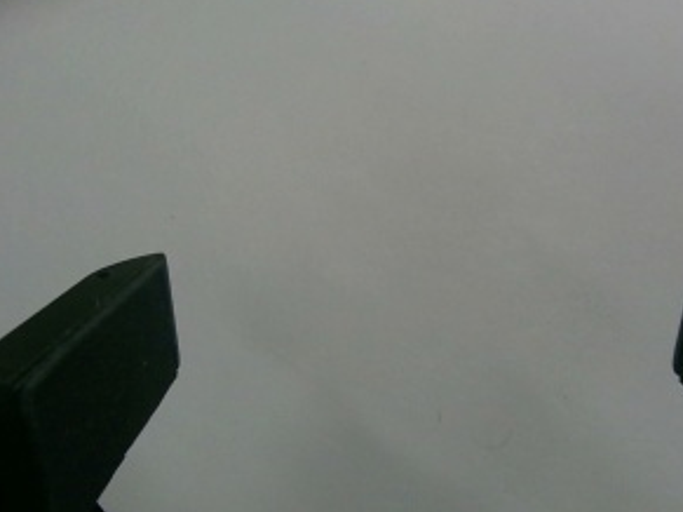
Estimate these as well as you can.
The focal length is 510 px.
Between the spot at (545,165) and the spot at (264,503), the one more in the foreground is the spot at (264,503).
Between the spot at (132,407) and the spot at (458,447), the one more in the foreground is the spot at (132,407).
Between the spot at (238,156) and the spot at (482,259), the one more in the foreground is the spot at (482,259).
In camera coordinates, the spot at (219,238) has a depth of 241 mm.
